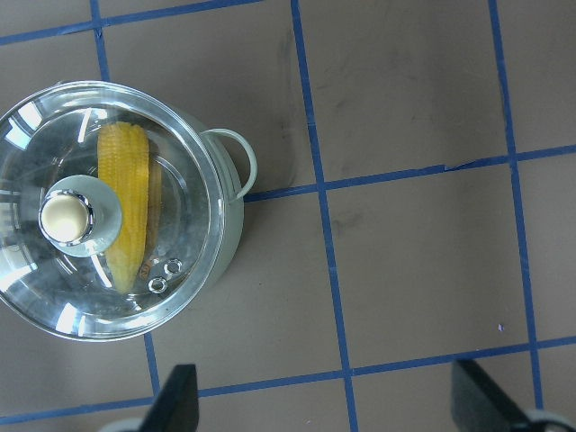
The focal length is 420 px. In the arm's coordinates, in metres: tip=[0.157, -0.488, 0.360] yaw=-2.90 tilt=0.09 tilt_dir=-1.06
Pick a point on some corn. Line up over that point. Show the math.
Corn: pixel (122, 141)
Going straight down, the gripper lands at: (307, 259)
Error right in the image: about -0.186 m
Error up in the image: about 0.133 m
Image right, in the arm's axes = (cos(yaw), sin(yaw)) = (cos(-2.90), sin(-2.90)) = (-0.971, -0.239)
Image up, in the arm's axes = (-sin(yaw), cos(yaw)) = (0.239, -0.971)
Move = error right * image right + error up * image up = -0.186 * (-0.971, -0.239) + 0.133 * (0.239, -0.971) = (0.212, -0.085) m
Goal = tip + move = (0.157, -0.488) + (0.212, -0.085) = (0.369, -0.573) m
Distance to move = sqrt(0.212^2 + (-0.085)^2) = 0.228 m
Lined up already (within 0.02 m)? 0.228 >= 0.02, so no
